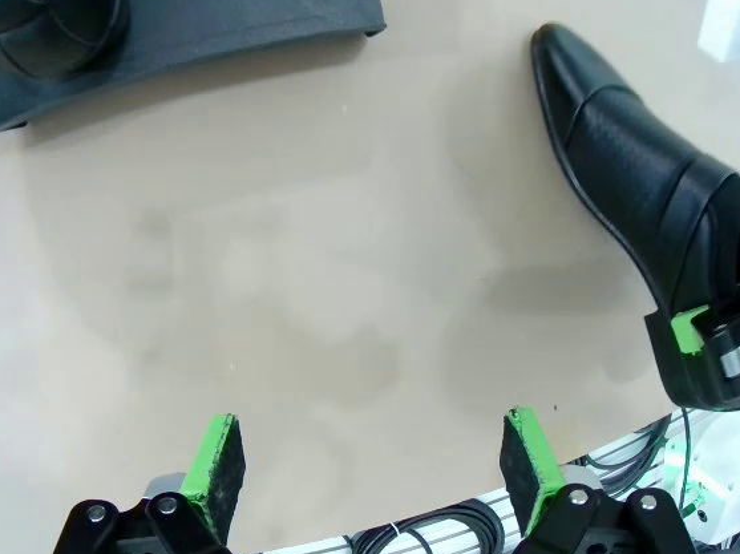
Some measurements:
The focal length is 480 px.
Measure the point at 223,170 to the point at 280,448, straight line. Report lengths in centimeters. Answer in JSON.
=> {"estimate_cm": 17.6}
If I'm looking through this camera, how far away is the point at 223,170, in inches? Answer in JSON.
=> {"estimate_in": 10.5}
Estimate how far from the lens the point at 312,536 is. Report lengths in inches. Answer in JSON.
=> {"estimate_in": 11.8}
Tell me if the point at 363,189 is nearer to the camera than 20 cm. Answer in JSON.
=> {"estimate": false}
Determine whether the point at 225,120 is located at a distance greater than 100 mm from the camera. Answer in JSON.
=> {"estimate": true}
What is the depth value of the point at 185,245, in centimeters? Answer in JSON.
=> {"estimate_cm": 26.8}
